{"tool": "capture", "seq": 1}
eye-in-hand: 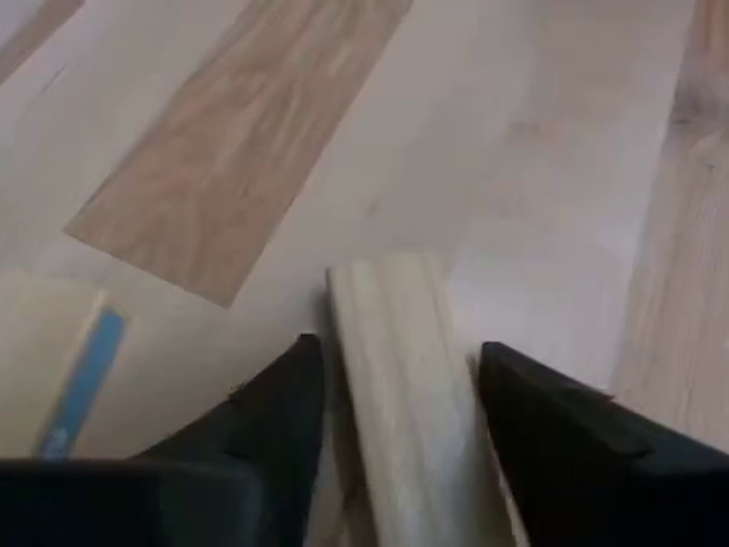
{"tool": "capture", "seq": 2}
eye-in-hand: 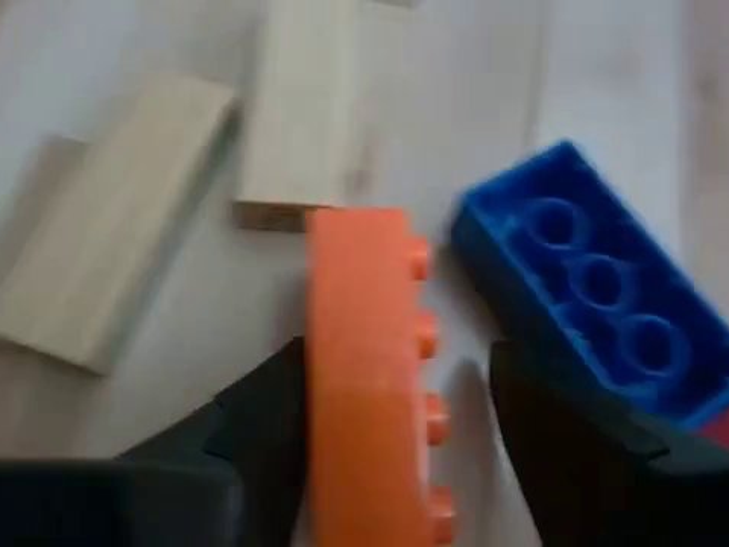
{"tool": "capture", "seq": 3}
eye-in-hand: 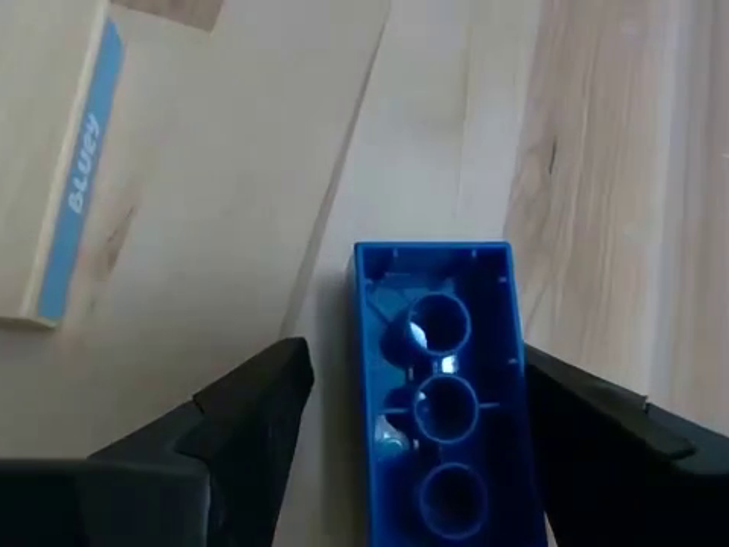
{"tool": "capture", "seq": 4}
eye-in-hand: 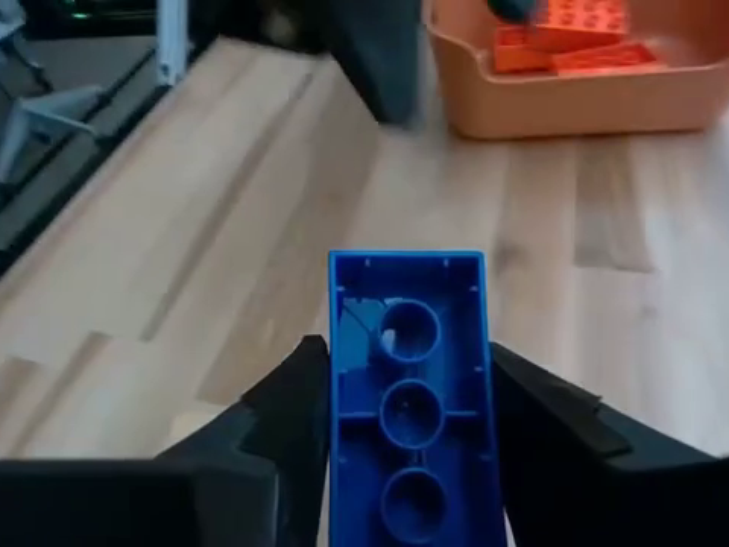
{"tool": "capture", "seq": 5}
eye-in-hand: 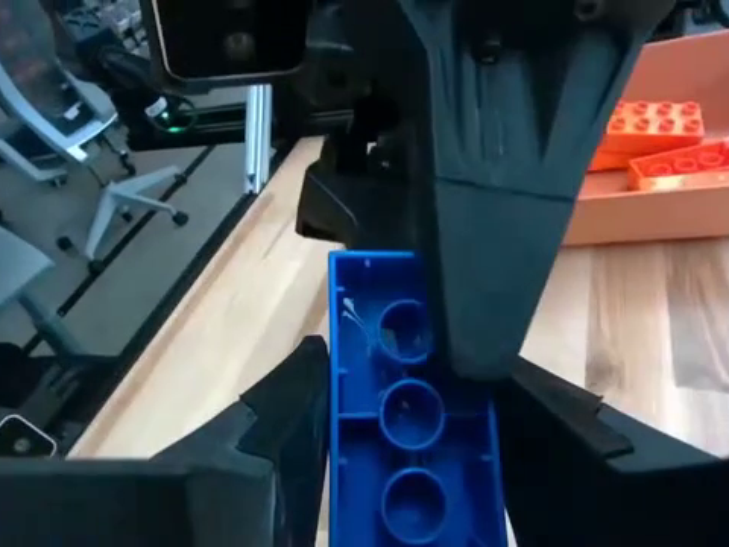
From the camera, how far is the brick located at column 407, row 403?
roughly 9.3 cm
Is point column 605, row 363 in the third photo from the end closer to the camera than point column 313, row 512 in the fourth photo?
no
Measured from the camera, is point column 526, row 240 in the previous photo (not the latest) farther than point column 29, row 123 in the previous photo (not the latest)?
no
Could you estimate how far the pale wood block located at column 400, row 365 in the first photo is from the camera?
roughly 8.9 cm
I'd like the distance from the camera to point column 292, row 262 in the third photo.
roughly 11.6 cm
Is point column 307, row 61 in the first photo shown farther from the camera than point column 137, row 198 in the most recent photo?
no
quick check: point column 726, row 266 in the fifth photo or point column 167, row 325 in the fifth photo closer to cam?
point column 726, row 266 in the fifth photo
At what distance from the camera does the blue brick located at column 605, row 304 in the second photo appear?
roughly 10.7 cm
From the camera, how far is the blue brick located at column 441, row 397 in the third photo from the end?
roughly 9.3 cm
